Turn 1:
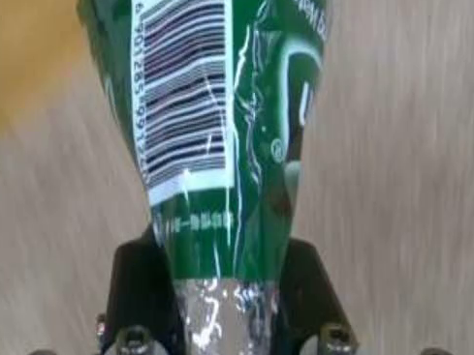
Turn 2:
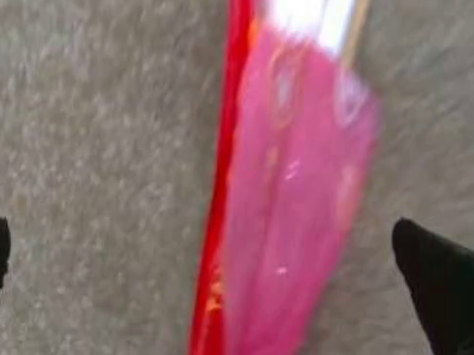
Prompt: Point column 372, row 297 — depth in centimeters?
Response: 17 centimeters

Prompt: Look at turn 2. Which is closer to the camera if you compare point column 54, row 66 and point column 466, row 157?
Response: Point column 466, row 157

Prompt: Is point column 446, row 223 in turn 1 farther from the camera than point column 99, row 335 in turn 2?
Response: Yes

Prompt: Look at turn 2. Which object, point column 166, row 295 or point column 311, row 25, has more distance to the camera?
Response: Point column 166, row 295

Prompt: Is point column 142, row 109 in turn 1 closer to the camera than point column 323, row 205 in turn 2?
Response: Yes

